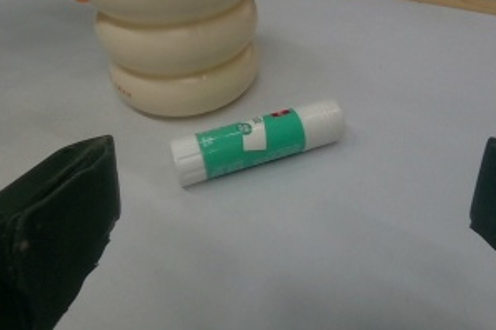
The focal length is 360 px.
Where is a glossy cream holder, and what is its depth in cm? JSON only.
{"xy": [173, 22], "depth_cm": 19.0}
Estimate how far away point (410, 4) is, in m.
0.360
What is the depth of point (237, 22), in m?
0.208
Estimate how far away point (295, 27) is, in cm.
32.8
